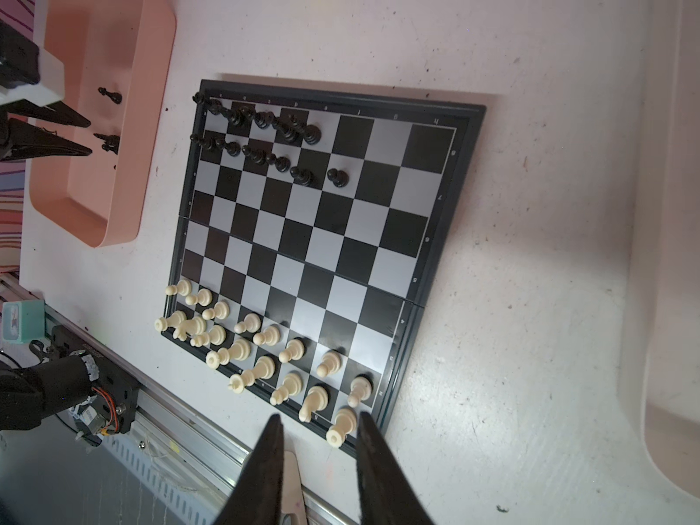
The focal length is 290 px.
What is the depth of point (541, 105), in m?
0.18
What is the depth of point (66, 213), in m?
0.39
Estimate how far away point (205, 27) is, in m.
0.30
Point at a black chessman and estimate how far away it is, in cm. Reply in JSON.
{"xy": [336, 176], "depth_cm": 20.6}
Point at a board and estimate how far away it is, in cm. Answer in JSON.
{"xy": [318, 256], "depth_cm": 23.5}
